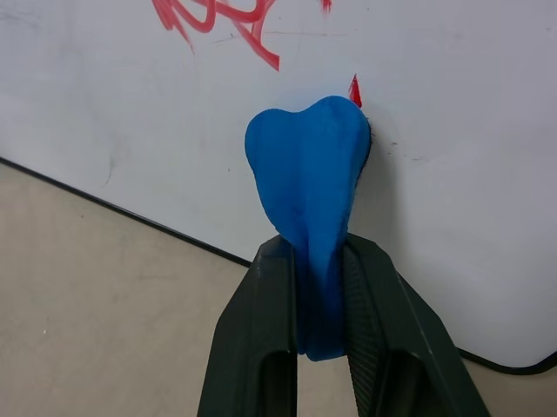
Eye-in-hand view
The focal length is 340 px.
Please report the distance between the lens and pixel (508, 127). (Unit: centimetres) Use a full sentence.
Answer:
The distance from the camera to pixel (508, 127) is 8.9 centimeters.
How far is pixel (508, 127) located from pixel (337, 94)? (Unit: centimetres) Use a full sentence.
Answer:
distance from pixel (508, 127) to pixel (337, 94) is roughly 4.6 centimeters
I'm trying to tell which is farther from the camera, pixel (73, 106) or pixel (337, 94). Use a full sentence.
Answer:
Measured from the camera, the farther of pixel (73, 106) and pixel (337, 94) is pixel (73, 106).
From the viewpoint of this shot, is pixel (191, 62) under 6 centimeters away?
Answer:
No.
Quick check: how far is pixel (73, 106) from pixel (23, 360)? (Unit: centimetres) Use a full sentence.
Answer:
The estimated distance from pixel (23, 360) to pixel (73, 106) is 11.3 centimeters.
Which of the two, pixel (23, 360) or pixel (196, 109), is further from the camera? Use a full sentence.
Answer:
Ranking pixel (23, 360) and pixel (196, 109) by depth, the farther comes out as pixel (23, 360).
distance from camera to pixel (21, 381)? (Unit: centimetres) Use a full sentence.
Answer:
The camera is separated from pixel (21, 381) by 14.6 centimeters.
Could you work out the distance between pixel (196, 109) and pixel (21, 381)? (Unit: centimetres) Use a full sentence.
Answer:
Taking depth into account, pixel (196, 109) and pixel (21, 381) are 13.9 centimeters apart.
